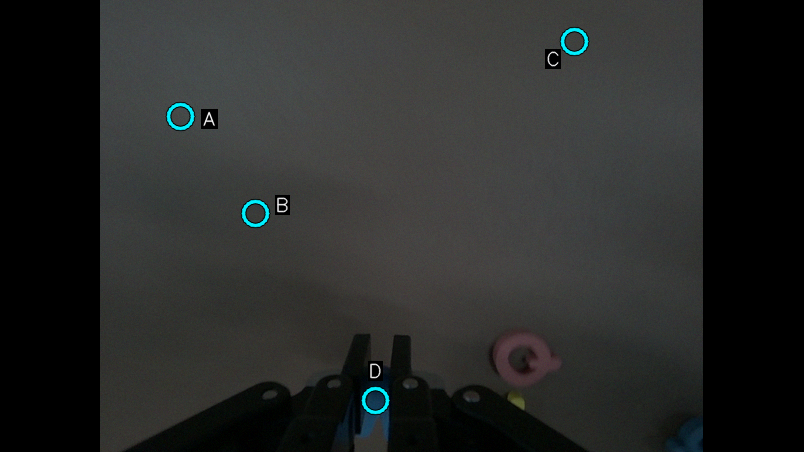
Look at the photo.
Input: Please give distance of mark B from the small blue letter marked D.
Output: Roughly 131 millimeters.
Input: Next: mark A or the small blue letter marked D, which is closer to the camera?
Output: The small blue letter marked D.
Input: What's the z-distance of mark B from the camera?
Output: Roughly 219 millimeters.
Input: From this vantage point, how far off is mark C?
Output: Roughly 203 millimeters.
